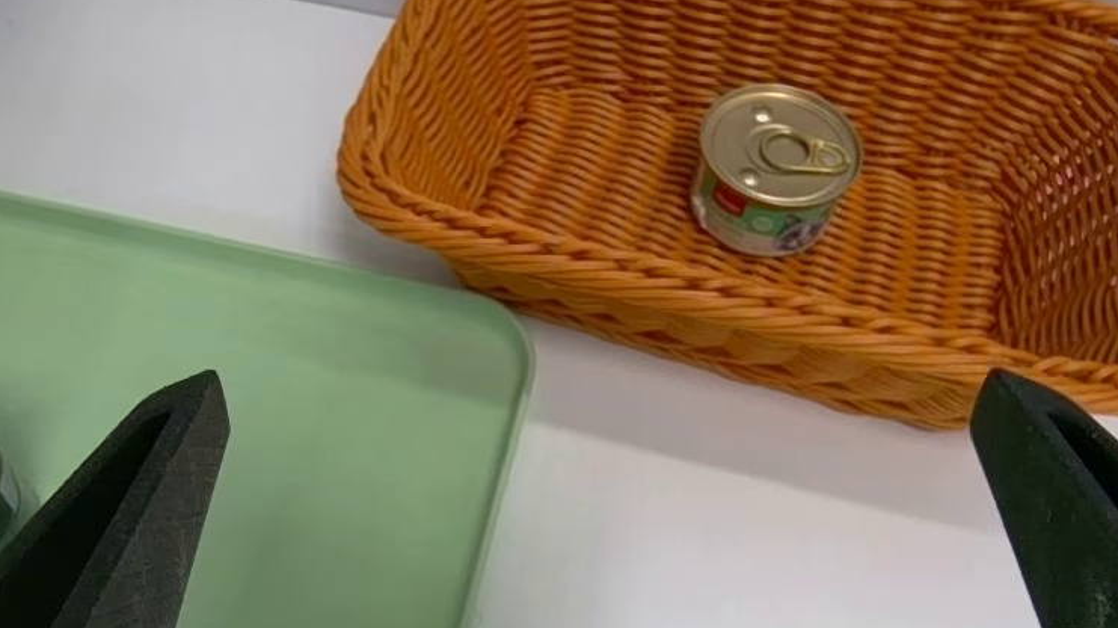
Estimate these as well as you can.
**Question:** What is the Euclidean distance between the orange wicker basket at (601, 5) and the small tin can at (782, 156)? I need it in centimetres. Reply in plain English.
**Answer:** Between the orange wicker basket at (601, 5) and the small tin can at (782, 156), the distance is 11.1 centimeters.

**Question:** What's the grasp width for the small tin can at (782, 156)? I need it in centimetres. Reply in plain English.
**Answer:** The true width of the small tin can at (782, 156) is 6.0 centimeters.

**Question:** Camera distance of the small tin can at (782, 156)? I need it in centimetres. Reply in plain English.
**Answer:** The estimated depth of the small tin can at (782, 156) from the camera is 40.3 centimeters.

